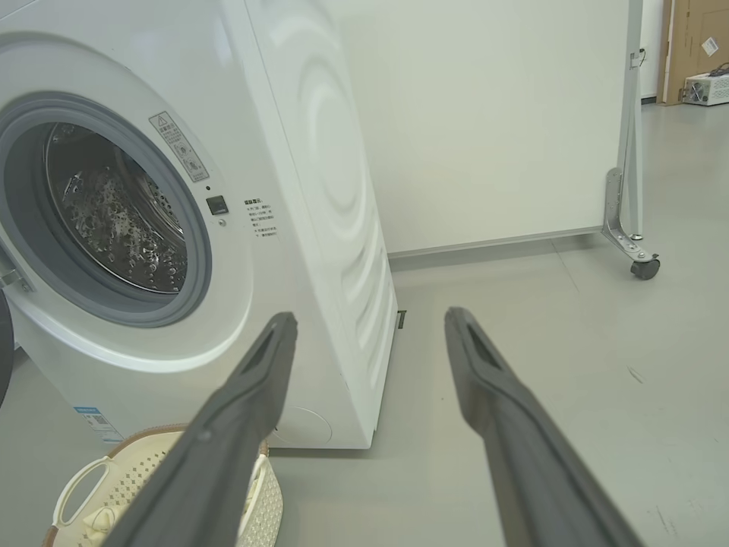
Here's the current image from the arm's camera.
> How far back from the lens is the point at column 396, row 226?
Options: 35.8 cm | 20.6 cm | 107.9 cm | 62.2 cm
107.9 cm
> I want to know how far the point at column 105, row 175 is from the camera.
Options: 86.7 cm | 61.4 cm | 122.4 cm | 43.5 cm
61.4 cm
> distance camera the point at column 542, row 286
Options: 93.9 cm | 184.9 cm
93.9 cm
> how far away is the point at column 85, row 214 from the camera in this shot
Options: 10.5 cm | 33.2 cm | 18.7 cm | 59.1 cm
59.1 cm
